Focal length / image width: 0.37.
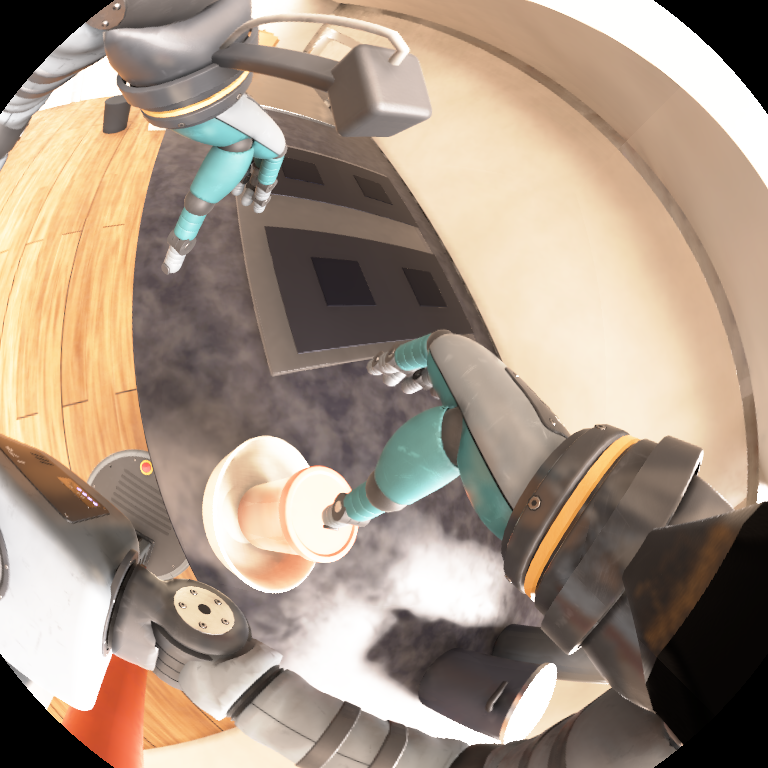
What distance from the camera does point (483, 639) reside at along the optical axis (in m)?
0.377

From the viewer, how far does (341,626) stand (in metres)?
0.265

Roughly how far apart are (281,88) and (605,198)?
1.248m

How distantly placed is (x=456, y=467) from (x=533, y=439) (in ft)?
0.106

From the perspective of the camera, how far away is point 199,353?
28.8cm

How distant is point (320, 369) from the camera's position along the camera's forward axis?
387 mm

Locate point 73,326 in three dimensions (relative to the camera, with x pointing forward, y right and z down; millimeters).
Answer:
(684, -1377, -255)

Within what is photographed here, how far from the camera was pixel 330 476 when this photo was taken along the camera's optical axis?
240 mm

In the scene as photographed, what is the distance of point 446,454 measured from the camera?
0.097 m

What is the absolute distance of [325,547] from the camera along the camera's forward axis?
0.201 metres

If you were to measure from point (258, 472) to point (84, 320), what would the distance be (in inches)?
52.87

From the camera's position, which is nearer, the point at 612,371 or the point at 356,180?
the point at 612,371

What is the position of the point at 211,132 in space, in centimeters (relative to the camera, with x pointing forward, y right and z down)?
(8.3, -8.8, -12.8)

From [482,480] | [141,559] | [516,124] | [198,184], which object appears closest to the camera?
[482,480]

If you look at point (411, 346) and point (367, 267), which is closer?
point (411, 346)

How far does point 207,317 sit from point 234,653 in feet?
1.183

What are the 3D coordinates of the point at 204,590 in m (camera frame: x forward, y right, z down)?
(0.161, -0.153, 0.176)

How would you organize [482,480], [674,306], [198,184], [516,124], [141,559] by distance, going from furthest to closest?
[516,124]
[141,559]
[674,306]
[198,184]
[482,480]

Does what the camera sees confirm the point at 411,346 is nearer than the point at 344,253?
Yes

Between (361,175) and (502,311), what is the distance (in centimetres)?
54.7

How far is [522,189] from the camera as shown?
0.554m

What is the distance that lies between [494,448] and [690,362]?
692 mm

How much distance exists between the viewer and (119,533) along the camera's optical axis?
0.537 ft
